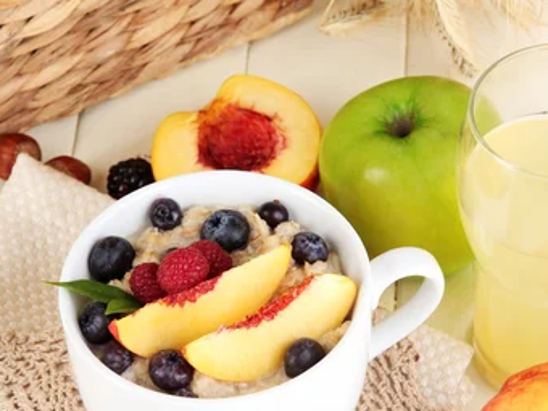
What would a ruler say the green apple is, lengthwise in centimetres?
8.2 cm
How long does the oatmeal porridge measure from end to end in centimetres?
9.7 cm
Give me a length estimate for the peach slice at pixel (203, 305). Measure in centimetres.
6.5 cm
